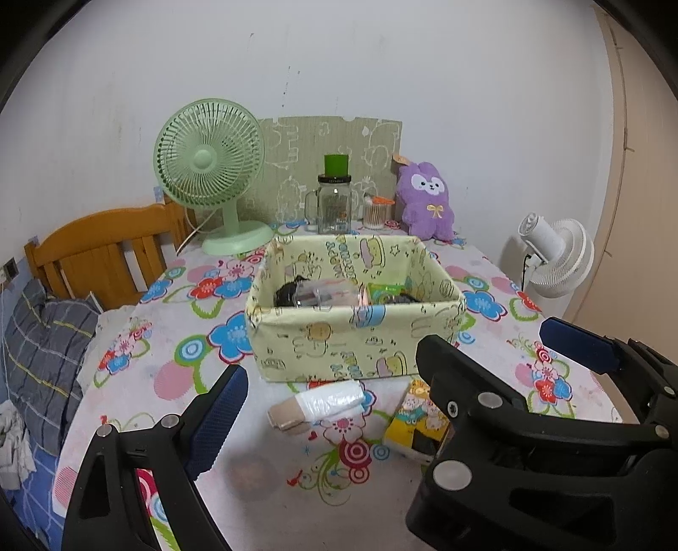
The camera's distance to the green fan near (210, 169) comes out to 37 centimeters.
The 3D distance between the yellow-green fabric box near (339, 343) and the green fan near (210, 169) comes to 37 centimeters.
Taking depth into account, the small yellow cartoon-printed packet near (418, 419) and the table near (170, 339) are 32 centimeters apart.
Between the small yellow cartoon-printed packet near (418, 419) and the cotton-swab cup near (376, 212), the lens is nearest to the small yellow cartoon-printed packet.
Straight-line distance, the cotton-swab cup near (376, 212) to the purple plush rabbit near (426, 203): 12 centimeters.
As the crow flies, the point at (434, 202) to the point at (468, 163) is 24 centimeters.
With the point at (226, 275) set to zero depth, the purple plush rabbit near (426, 203) sits at 12 centimeters.
The range from the camera to the point at (371, 354) is 24 centimeters.
